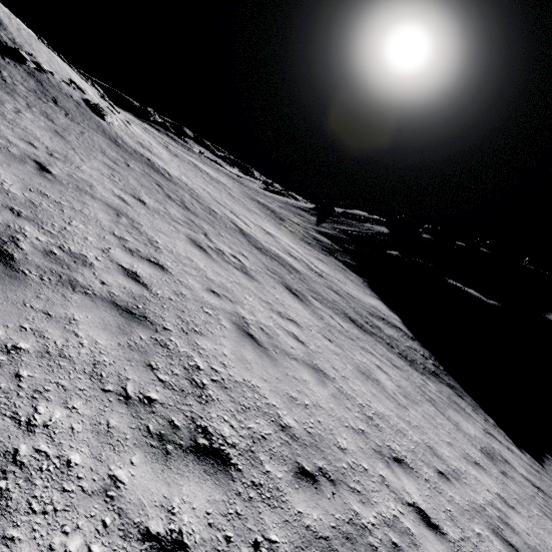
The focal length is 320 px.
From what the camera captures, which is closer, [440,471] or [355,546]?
[355,546]

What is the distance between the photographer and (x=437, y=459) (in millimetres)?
6994

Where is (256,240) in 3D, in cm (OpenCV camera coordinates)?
(-106, -188, 1710)

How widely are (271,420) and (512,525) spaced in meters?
5.93

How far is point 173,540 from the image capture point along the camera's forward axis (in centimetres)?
238

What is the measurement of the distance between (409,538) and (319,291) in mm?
11960

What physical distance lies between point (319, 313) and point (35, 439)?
10060mm

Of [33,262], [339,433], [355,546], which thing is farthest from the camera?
[339,433]

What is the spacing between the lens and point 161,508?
2.52 metres

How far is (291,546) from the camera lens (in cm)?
299

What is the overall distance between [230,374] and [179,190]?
12.6m

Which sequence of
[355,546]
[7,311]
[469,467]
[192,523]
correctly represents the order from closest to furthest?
1. [192,523]
2. [7,311]
3. [355,546]
4. [469,467]

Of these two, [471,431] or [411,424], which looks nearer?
[411,424]

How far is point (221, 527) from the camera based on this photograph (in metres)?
2.71

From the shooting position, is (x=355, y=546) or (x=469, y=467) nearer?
(x=355, y=546)

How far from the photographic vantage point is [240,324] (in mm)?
6519

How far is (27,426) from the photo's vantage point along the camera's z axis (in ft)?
7.80

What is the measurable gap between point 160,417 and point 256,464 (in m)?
1.21

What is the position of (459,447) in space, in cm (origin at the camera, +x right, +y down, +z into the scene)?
(479, 450, 865)

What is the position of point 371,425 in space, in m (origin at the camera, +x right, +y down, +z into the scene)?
(1.85, 2.93, 6.37)

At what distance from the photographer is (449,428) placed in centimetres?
960

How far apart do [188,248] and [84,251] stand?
3.60 metres

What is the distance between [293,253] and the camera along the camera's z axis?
70.8 feet
